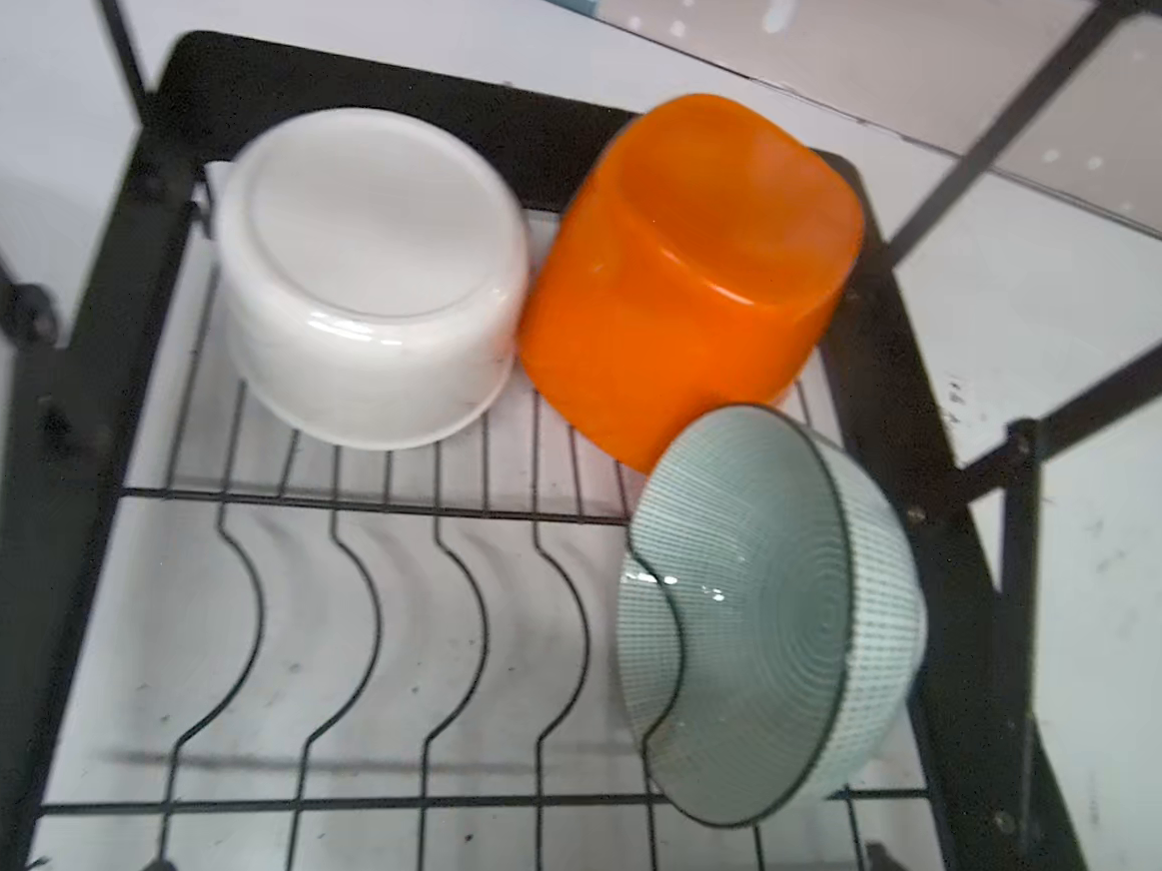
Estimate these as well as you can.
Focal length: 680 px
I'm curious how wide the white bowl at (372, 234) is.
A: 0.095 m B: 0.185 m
A: 0.095 m
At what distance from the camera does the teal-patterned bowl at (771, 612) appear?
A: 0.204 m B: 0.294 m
A: 0.204 m
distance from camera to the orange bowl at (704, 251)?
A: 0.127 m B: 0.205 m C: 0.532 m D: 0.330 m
B: 0.205 m
